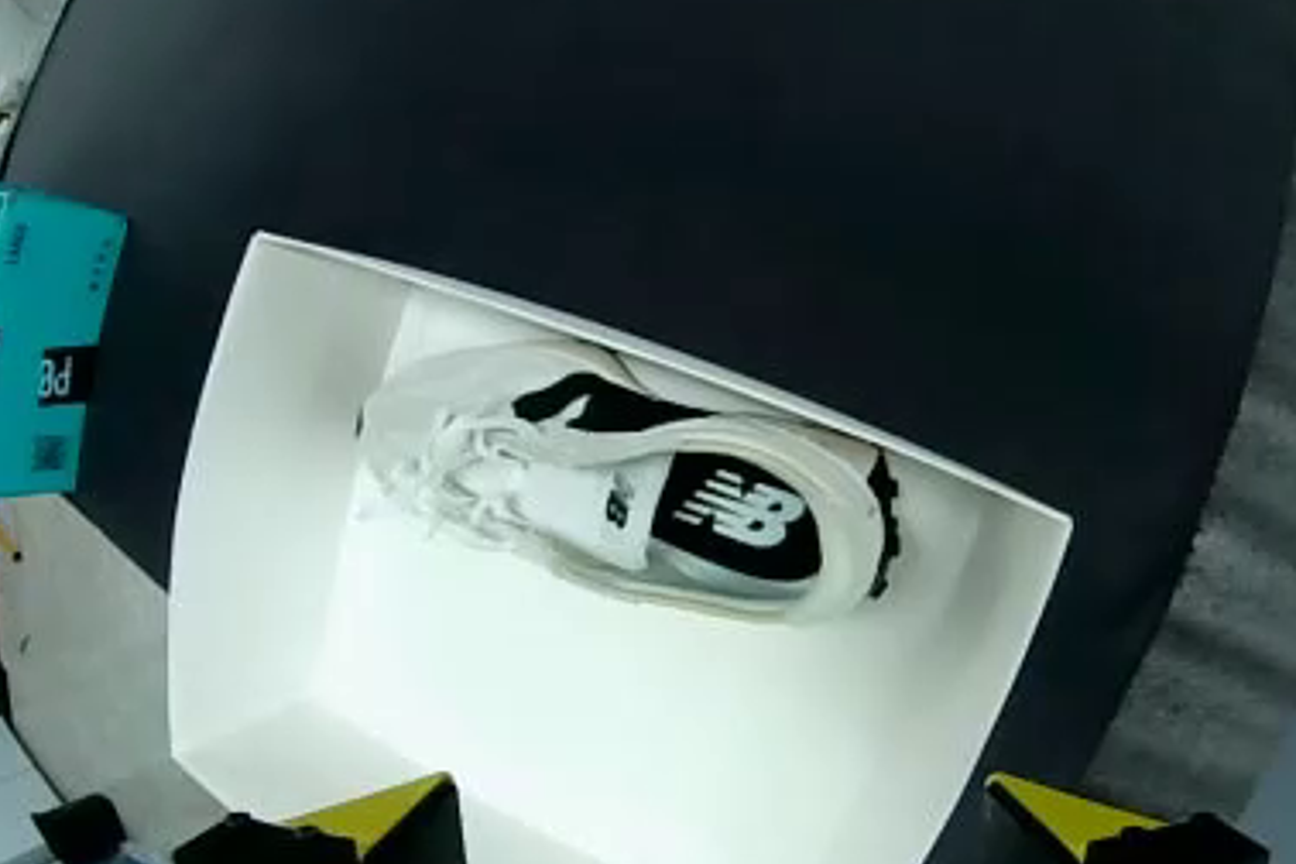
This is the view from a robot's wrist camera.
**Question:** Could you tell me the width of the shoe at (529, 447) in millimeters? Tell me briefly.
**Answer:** About 87 millimetres, judging by the image.

